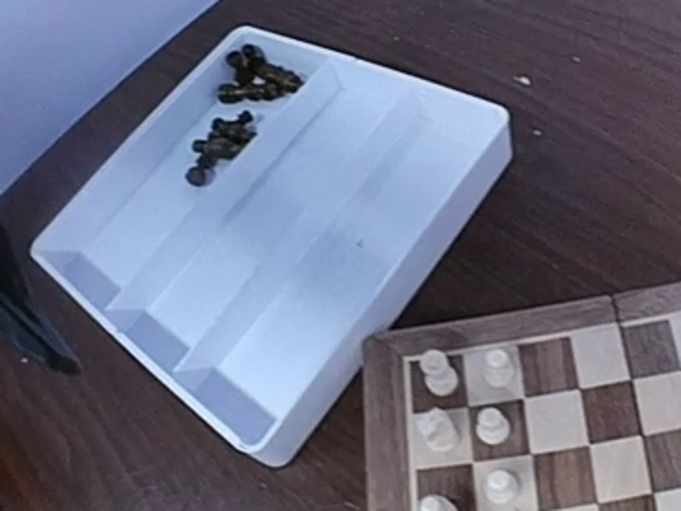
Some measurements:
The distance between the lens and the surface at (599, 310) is 32.5 cm.
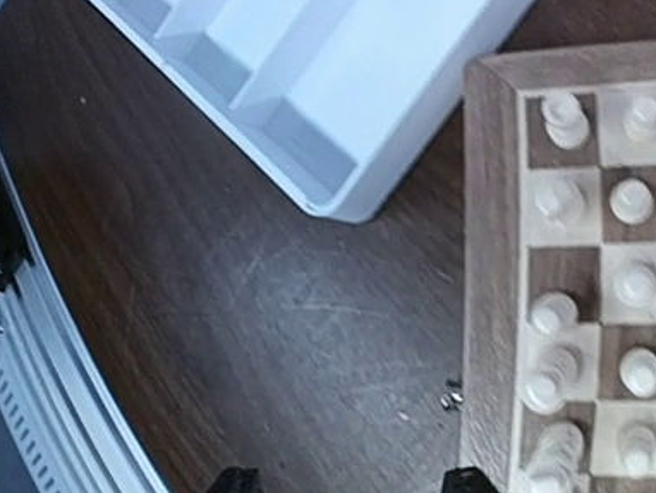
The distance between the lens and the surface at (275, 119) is 30.6 cm.
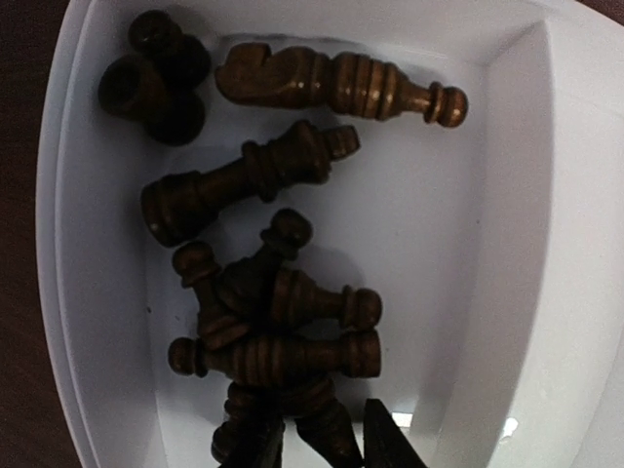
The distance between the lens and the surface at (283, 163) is 7.4 cm.
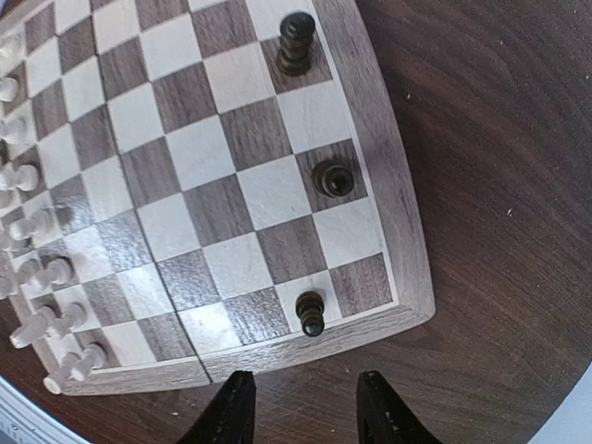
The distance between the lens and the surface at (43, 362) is 17.0 cm.
